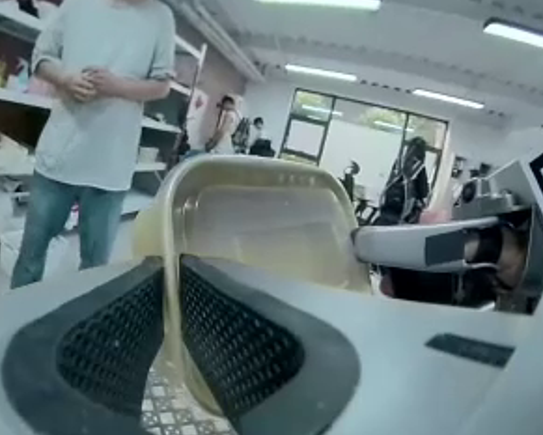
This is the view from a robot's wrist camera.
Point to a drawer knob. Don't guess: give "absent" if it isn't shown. absent
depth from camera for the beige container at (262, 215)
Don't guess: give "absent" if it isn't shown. 0.20m
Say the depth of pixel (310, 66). 4.60m
